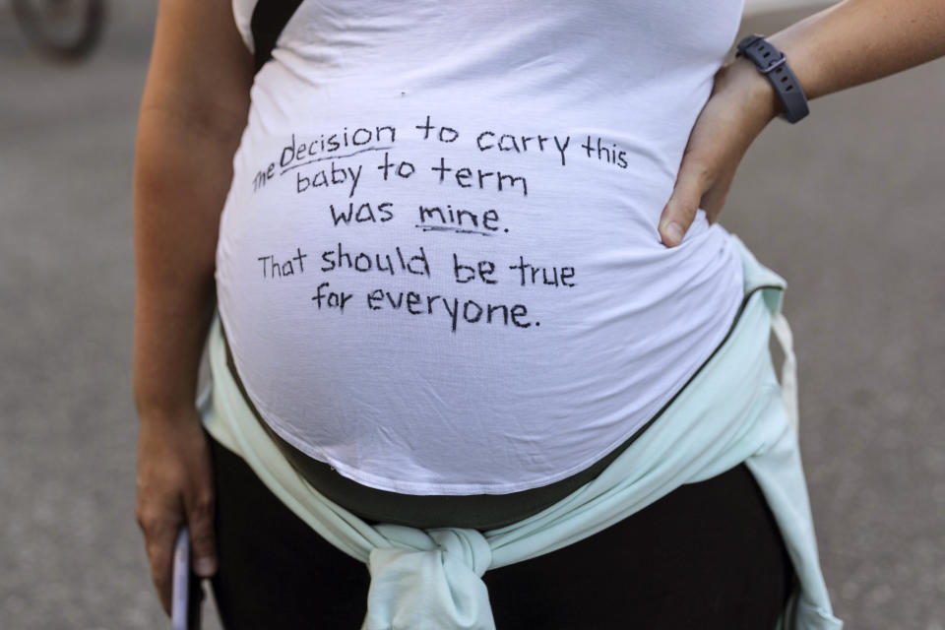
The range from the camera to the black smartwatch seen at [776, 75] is 994 millimetres.
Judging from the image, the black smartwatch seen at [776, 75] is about 68 millimetres long.
